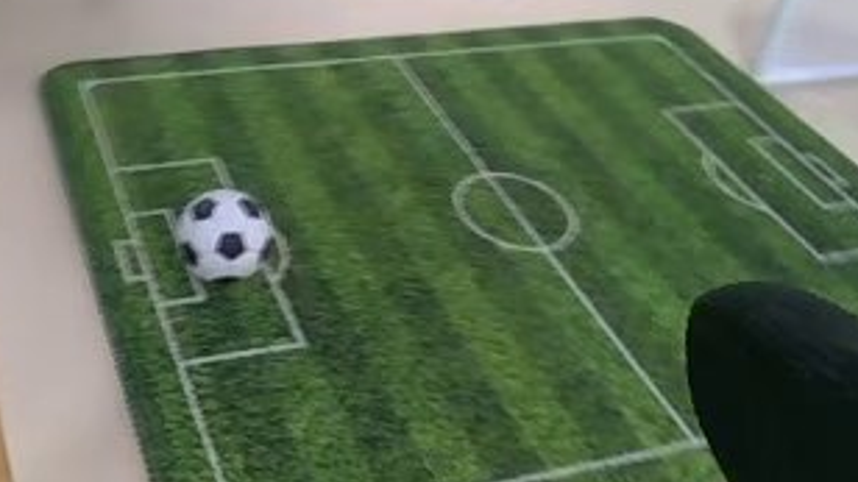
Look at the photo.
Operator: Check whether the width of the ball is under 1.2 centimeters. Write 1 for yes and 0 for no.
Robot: 0
